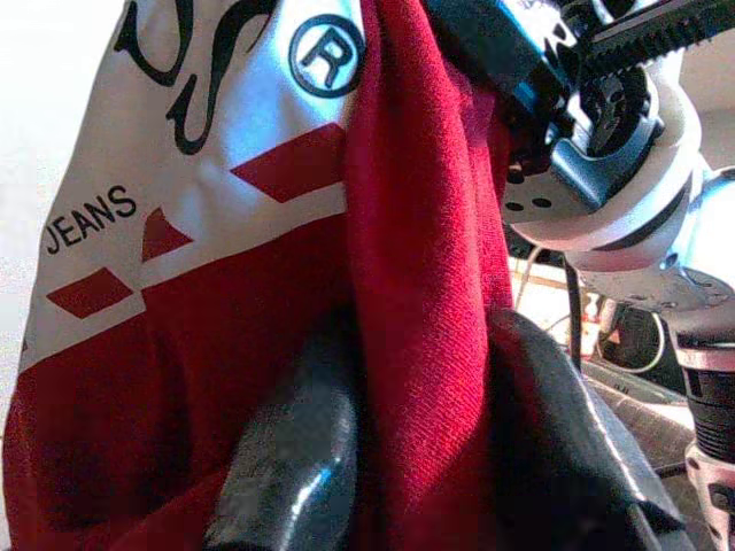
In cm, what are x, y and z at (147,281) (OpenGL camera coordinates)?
(-4.8, -0.2, -10.0)

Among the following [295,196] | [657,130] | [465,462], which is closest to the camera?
[465,462]

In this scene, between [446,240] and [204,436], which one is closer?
[446,240]

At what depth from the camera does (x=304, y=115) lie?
3.27 inches

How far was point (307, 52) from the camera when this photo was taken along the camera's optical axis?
0.08 m

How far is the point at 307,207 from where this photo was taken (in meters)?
0.09

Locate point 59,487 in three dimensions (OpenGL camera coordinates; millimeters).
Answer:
(-78, -53, -116)

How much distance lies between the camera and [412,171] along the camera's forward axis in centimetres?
7.8

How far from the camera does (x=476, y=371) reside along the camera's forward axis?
0.07m

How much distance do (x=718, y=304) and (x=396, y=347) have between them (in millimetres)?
174

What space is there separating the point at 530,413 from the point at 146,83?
102 millimetres

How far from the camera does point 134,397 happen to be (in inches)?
4.36

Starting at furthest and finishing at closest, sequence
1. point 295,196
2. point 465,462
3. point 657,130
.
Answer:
point 657,130 → point 295,196 → point 465,462

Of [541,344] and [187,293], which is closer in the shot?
[541,344]

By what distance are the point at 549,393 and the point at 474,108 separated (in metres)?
0.06

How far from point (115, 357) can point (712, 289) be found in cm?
19.7

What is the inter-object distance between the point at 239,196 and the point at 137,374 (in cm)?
5.4

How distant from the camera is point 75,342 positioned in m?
0.12

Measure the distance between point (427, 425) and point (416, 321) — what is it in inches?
0.58

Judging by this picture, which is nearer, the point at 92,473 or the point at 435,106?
the point at 435,106

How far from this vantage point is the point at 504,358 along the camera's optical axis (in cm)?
7.0

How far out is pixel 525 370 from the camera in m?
0.07

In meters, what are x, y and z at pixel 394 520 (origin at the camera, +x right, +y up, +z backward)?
(0.003, -0.034, -0.063)
